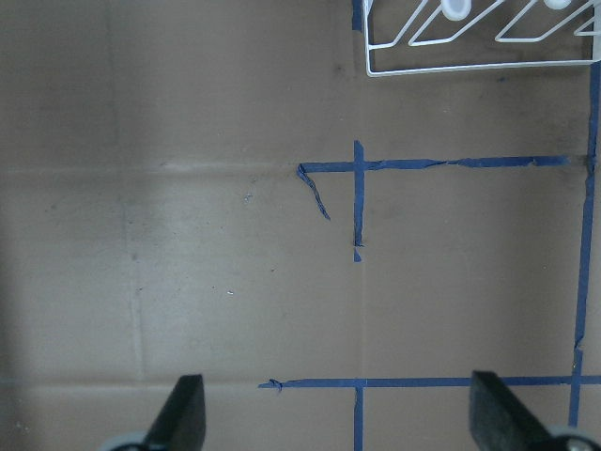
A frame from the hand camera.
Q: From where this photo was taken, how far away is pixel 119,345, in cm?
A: 49.2 cm
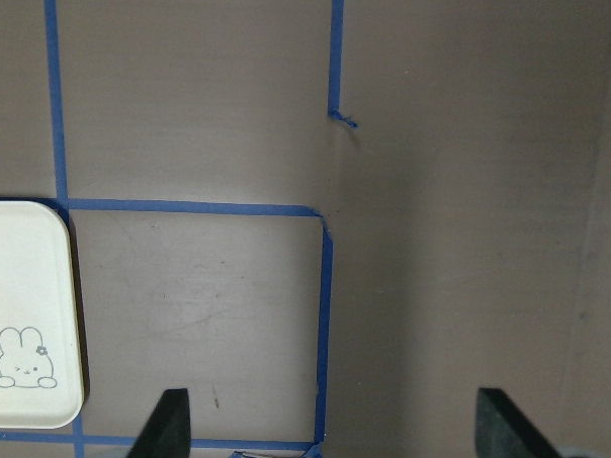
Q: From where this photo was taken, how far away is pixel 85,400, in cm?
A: 46.0 cm
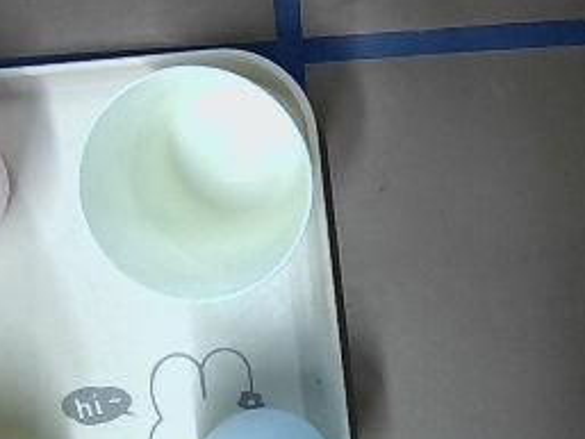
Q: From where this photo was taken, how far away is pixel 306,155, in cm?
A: 38.4 cm
